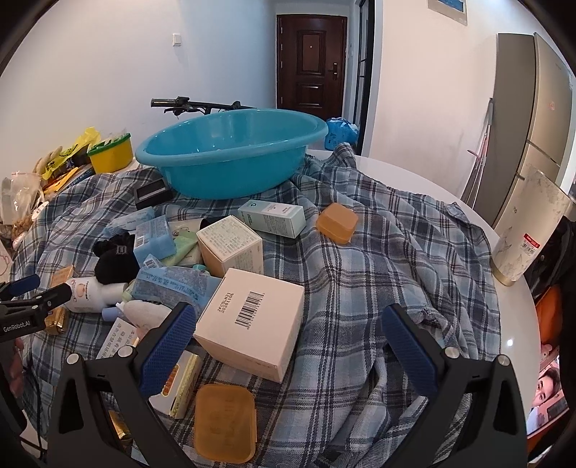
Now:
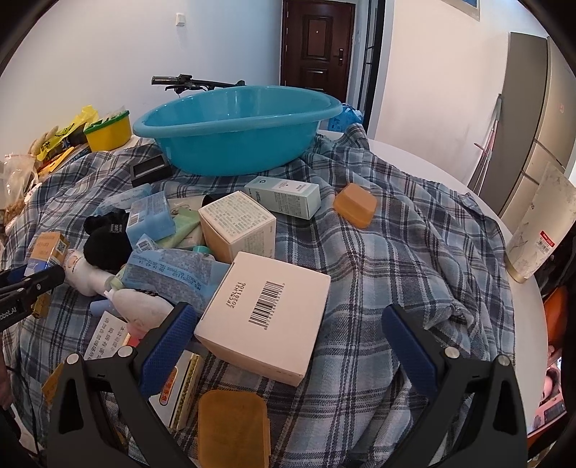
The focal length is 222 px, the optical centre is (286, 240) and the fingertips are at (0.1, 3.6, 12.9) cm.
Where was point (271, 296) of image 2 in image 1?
[253, 303]
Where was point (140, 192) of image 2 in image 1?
[144, 215]
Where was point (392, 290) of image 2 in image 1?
[367, 299]
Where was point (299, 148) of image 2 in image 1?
[289, 169]
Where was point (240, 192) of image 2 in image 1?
[232, 216]
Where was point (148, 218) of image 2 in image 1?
[152, 240]
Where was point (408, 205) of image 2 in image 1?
[389, 220]
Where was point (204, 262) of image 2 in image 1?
[201, 277]
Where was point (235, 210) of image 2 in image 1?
[227, 233]
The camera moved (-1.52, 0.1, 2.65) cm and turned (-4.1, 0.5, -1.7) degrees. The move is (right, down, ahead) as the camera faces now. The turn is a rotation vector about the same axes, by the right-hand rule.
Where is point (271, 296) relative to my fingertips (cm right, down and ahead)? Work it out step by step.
In image 1: (253, 303)
Lens distortion: small
With the camera's turn undone = (253, 303) rotated by (4.1, -0.5, 1.7) degrees = (250, 285)
Disparity in x = 250 - 271 = -21 px
Pixels from centre = 250 - 286 = -36 px
Depth = (focal length × move right - pixels from centre × move ahead) / disparity = (222 × (-1.52) - (-36) × 2.65) / (-21) = (-337.44 - (-95.4)) / (-21) = -242.04 / (-21) = 11.5 cm
Right of the camera = (x - centre x) × depth / focal length = (271 - 286) × 11.5 / 222 = -0.8 cm
Down from the camera = (y - centre y) × depth / focal length = (296 - 240) × 11.5 / 222 = 2.9 cm
From the fingertips = (right, down, depth) - fingertips = (-0.8, 2.9, 11.5) - (0.1, 3.6, 12.9) = (-0.9, -0.7, -1.4) cm
If I closed now, would that point be between the fingertips? maybe
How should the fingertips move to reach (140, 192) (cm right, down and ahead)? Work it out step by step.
In image 1: (144, 215)
Lens distortion: too large to triangulate
Depth by eye ≈ 22.7 cm
Right of the camera ≈ -18.1 cm
Down from the camera ≈ -5.9 cm
From the fingertips = (right, down, depth) - fingertips = (-18.1, -5.9, 22.7) - (0.1, 3.6, 12.9) = (-18.2, -9.5, 9.8) cm
If I closed now, would that point be between the fingertips? no
